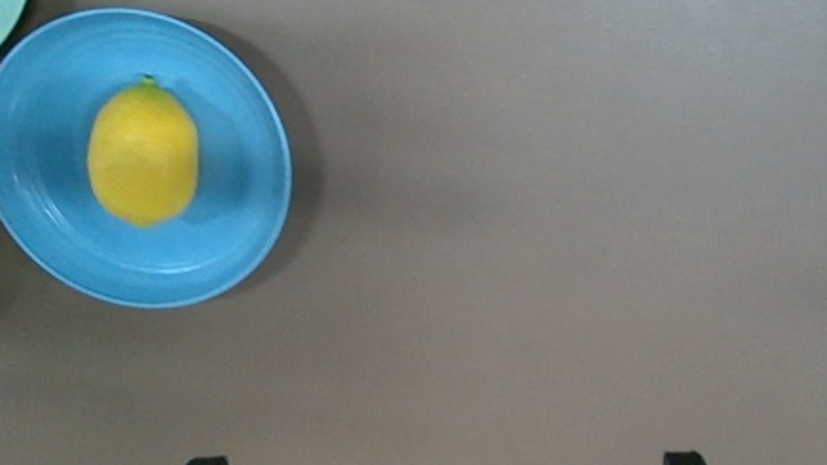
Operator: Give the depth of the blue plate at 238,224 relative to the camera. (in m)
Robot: 0.493m from the camera.
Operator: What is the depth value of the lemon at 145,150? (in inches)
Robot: Depth: 16.9in.
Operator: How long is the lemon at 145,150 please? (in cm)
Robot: around 9.1cm
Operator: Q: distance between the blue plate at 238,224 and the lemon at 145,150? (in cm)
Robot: They're about 8.5cm apart.
